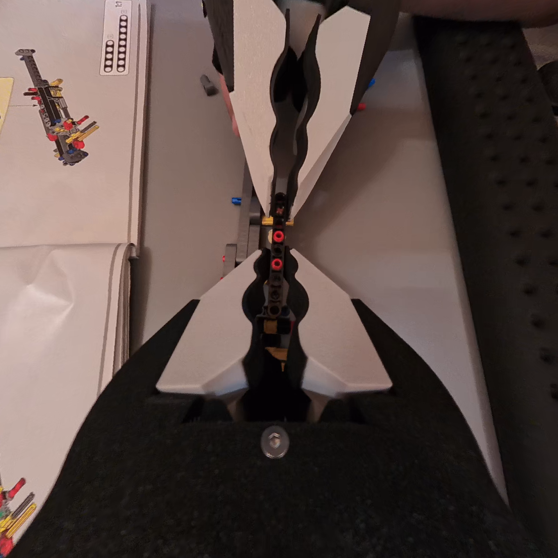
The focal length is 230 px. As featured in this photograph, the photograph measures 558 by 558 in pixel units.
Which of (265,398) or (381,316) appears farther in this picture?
(381,316)

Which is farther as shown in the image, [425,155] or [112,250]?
[425,155]

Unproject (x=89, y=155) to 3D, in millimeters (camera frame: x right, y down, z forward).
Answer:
(-149, -98, 185)

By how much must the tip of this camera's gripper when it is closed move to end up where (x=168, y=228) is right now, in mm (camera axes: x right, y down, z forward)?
(-84, -24, 25)

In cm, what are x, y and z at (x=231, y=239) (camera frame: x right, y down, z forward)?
(-3.6, -3.0, 17.9)

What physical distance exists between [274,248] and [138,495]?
0.107 metres

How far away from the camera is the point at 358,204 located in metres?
0.192

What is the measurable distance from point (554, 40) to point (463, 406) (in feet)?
1.525

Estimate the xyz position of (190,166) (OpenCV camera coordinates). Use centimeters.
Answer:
(-7.3, -9.2, 19.2)

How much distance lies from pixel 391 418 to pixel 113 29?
36.4cm

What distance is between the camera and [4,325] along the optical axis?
0.145m

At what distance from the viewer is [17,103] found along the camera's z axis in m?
0.193

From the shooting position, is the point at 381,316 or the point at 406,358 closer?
the point at 406,358

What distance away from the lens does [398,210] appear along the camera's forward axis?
0.193 meters

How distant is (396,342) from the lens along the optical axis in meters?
0.078

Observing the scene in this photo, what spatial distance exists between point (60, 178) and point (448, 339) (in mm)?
312

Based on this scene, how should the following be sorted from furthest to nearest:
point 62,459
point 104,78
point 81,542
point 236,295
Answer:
point 104,78 > point 62,459 > point 236,295 > point 81,542

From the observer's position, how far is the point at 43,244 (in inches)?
6.46

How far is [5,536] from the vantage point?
124 mm

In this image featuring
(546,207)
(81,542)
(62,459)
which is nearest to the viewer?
(81,542)

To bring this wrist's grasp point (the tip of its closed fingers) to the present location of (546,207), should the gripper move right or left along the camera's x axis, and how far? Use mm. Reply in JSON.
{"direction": "right", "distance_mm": 202}

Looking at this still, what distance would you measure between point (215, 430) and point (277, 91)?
0.206 m

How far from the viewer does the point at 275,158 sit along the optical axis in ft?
0.653

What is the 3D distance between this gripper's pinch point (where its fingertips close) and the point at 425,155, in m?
0.172

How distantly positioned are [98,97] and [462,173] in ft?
1.022

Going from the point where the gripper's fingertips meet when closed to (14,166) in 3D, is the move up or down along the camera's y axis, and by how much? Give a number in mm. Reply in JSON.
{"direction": "up", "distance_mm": 71}

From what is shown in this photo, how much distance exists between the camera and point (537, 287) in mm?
160
